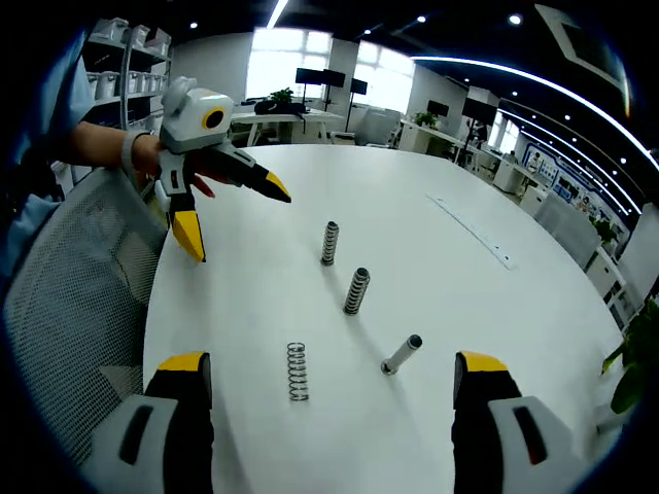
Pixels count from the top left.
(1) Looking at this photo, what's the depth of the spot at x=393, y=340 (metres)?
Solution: That's 0.209 metres.
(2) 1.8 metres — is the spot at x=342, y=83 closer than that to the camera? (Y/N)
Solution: N
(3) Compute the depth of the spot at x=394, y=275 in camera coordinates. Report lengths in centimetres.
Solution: 28.2 centimetres from the camera.
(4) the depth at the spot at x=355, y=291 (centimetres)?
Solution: The depth is 20.5 centimetres.
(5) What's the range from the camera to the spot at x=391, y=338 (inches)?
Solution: About 8.3 inches.
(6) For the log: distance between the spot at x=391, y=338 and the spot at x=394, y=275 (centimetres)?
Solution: Best guess: 9.6 centimetres.
